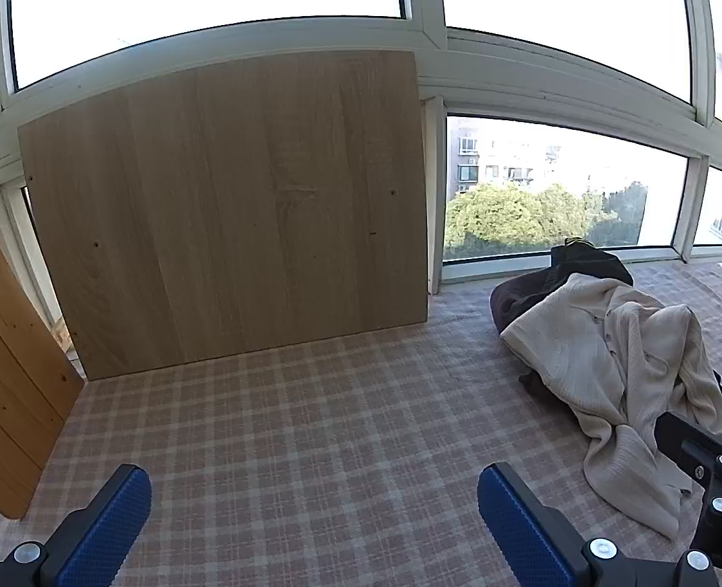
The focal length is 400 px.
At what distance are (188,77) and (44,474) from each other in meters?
0.53

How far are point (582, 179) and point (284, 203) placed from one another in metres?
0.65

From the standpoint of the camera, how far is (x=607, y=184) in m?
0.77

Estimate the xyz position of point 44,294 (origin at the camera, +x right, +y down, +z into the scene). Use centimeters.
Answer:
(-52.3, -1.9, 50.4)

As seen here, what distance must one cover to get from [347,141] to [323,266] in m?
0.17

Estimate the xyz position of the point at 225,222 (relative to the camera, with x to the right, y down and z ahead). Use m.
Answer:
(-0.171, -0.094, 0.482)

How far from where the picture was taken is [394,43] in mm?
480

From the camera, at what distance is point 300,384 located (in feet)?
1.61

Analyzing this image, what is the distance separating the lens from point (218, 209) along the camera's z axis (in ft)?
1.55

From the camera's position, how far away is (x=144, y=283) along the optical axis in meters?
0.48

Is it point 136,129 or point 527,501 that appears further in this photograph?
point 136,129

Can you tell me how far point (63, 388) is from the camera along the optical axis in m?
0.44

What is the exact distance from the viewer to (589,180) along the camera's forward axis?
29.47 inches

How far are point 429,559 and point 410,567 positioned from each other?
1.9 cm

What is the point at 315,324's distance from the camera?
22.26 inches

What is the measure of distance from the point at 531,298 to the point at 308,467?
38.6cm

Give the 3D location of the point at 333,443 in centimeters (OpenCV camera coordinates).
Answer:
(-2.9, 16.3, 40.9)

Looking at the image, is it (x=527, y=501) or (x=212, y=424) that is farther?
(x=212, y=424)

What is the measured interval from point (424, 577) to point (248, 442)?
0.801 ft

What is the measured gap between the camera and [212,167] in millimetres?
453

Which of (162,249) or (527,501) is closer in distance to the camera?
(527,501)
